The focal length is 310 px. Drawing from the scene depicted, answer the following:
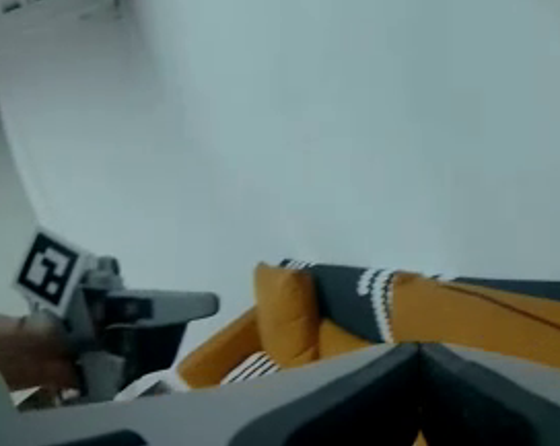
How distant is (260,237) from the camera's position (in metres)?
1.580

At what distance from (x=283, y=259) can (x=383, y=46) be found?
45.66 inches

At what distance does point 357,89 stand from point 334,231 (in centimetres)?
44.7

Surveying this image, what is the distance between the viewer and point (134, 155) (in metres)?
2.170

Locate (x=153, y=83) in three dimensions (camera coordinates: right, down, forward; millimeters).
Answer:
(-946, -933, 2203)

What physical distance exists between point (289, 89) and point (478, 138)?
1.575 feet

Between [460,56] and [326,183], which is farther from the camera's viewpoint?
[326,183]

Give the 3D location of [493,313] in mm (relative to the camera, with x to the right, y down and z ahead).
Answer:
(246, 121, 311)

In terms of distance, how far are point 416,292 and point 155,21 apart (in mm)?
1851

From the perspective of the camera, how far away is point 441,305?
1.277ft

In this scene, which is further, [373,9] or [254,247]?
[254,247]

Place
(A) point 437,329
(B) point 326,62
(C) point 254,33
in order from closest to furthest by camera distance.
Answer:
(A) point 437,329 < (B) point 326,62 < (C) point 254,33

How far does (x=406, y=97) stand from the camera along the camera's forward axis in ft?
1.371

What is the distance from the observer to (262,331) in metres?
1.302

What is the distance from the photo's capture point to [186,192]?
223.4 cm

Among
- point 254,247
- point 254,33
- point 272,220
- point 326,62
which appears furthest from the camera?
point 254,247

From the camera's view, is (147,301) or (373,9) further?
(373,9)

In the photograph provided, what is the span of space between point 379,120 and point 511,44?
0.891 feet

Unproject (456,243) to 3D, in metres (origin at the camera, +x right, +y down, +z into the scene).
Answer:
(0.299, 0.043, 0.482)

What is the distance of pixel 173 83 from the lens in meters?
1.677

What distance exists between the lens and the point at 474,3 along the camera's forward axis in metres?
0.249

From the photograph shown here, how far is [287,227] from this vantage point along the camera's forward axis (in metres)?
1.189

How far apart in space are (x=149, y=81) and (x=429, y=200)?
229.7 cm
